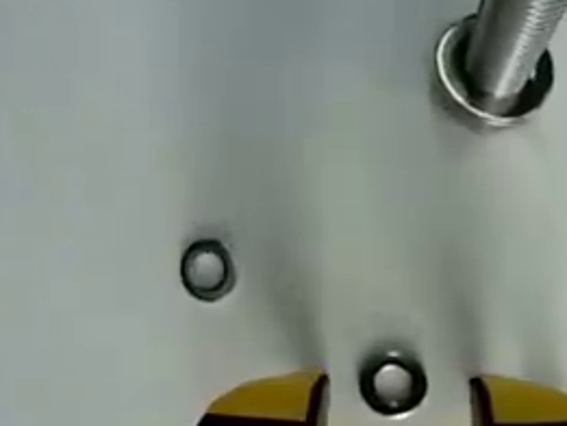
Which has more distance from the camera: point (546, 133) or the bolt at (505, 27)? That would be point (546, 133).
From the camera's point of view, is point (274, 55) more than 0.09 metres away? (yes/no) Yes
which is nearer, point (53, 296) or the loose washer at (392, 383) Going with the loose washer at (392, 383).
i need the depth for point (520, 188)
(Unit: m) It's 0.124 metres away.
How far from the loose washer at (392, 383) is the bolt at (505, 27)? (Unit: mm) Best guess: 98 millimetres.
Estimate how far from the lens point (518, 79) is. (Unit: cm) Estimated at 10.4 centimetres.
